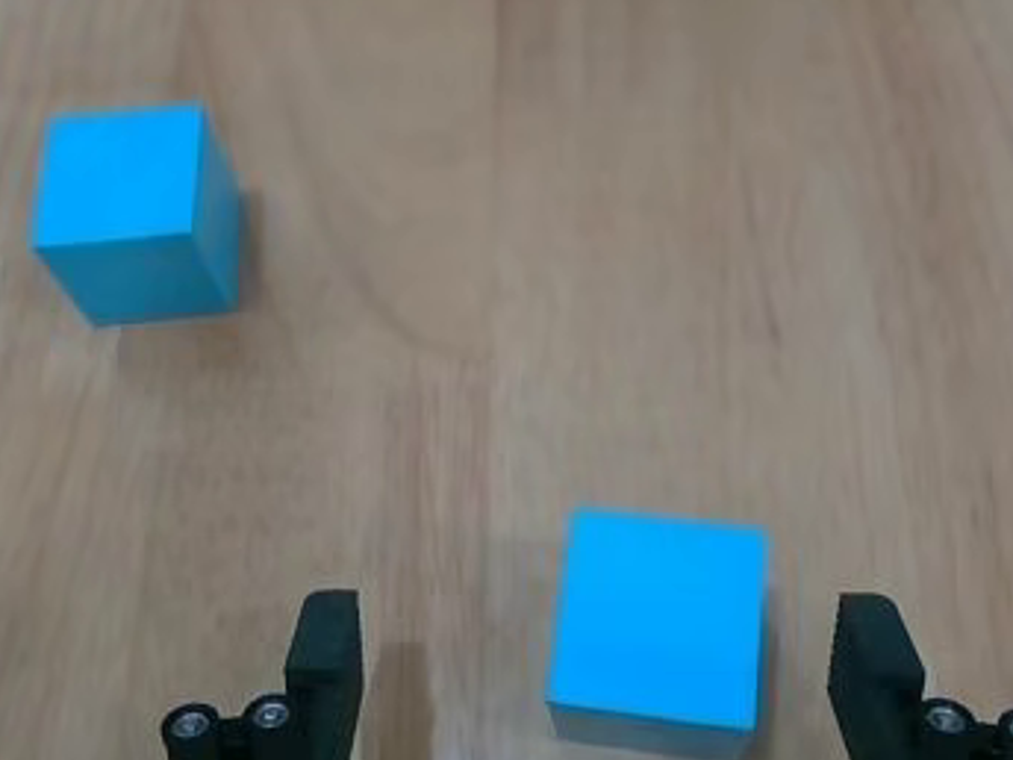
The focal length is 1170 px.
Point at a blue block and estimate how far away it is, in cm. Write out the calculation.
Pixel: (661, 625)
Endpoints: (649, 750), (675, 518)
Size in pixels = sqrt((675 - 649)^2 + (750 - 518)^2) = 233 px
Actual size ≈ 3.6 cm
Distance = focal length * actual size / size in pixels = 1170 * 3.6 / 233 = 18.1 cm
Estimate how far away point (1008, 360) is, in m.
0.22
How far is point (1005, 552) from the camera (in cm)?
20.3
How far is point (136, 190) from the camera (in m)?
0.22
